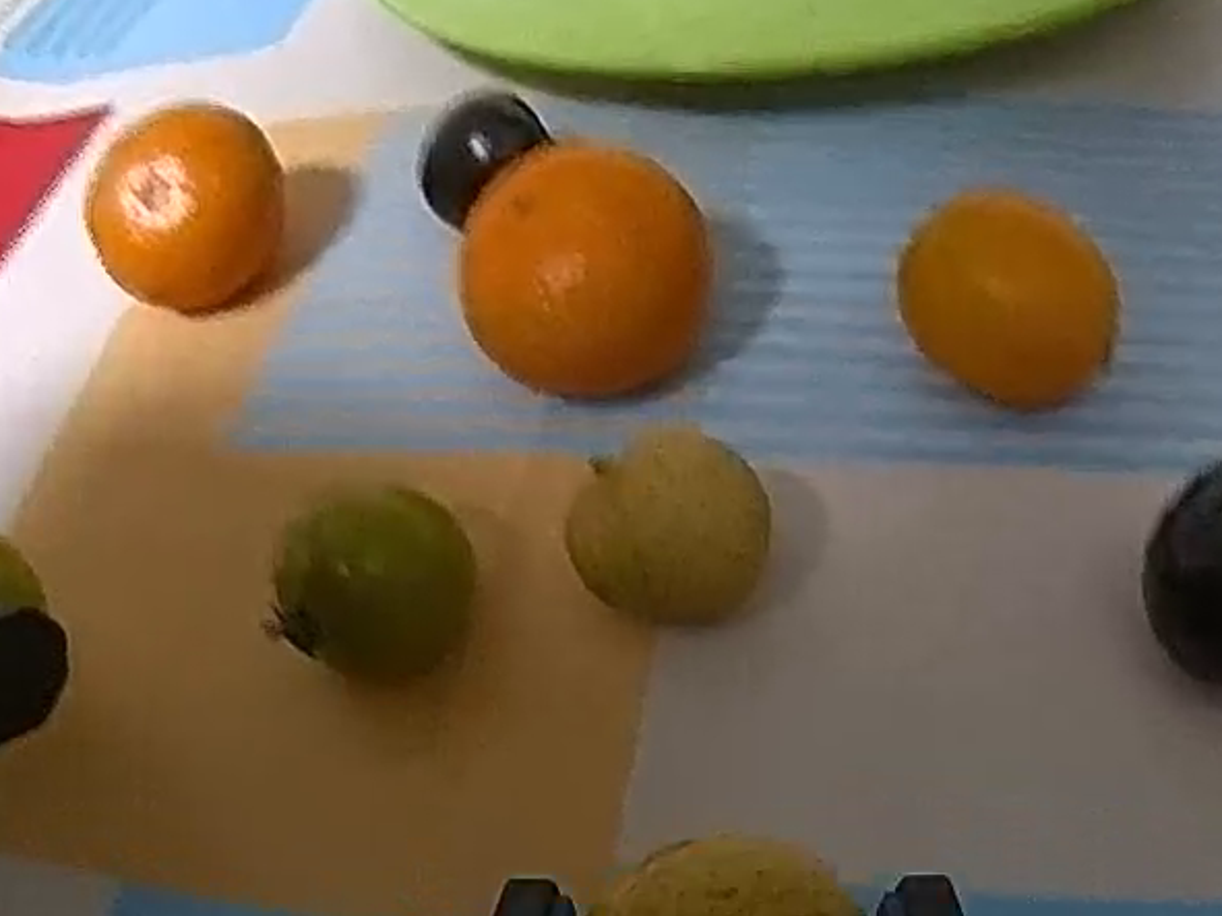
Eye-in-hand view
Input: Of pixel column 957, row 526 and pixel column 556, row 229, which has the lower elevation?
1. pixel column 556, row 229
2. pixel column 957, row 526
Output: 2. pixel column 957, row 526
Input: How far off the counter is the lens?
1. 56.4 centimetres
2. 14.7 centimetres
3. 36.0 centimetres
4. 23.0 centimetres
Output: 2. 14.7 centimetres
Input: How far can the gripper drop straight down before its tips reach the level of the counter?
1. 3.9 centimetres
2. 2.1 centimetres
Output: 2. 2.1 centimetres
